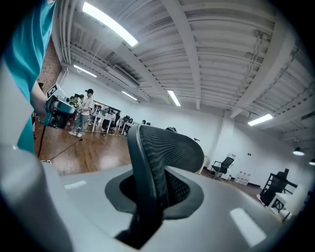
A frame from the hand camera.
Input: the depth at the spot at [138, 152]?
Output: about 81 mm
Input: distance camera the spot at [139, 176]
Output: about 70 mm
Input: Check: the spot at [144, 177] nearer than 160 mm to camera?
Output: yes
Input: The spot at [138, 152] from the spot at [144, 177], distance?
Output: about 29 mm
